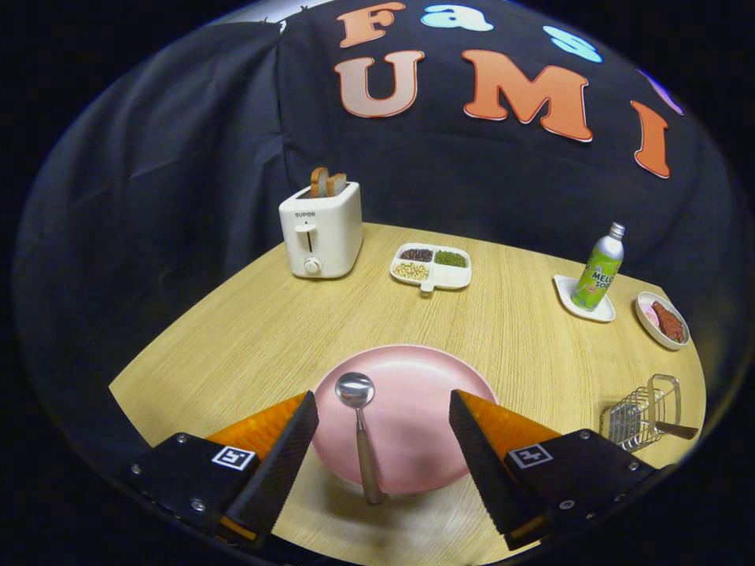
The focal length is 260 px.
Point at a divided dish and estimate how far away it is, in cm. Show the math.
Pixel: (432, 266)
Opposite edges: (391, 263), (471, 274)
Size in pixels = √((471 − 391)² + (274 − 263)²) = 81 px
Real size ≈ 15.9 cm
Distance from the camera = focal length × real size / size in pixels = 260 × 15.9 / 81 = 51.0 cm
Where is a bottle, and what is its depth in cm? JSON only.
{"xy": [599, 269], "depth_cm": 32.8}
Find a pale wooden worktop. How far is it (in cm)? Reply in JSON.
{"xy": [252, 338], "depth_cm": 33.8}
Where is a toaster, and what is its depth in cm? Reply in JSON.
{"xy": [321, 230], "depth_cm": 40.3}
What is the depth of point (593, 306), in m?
0.370
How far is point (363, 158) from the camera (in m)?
0.697
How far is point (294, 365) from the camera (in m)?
0.304
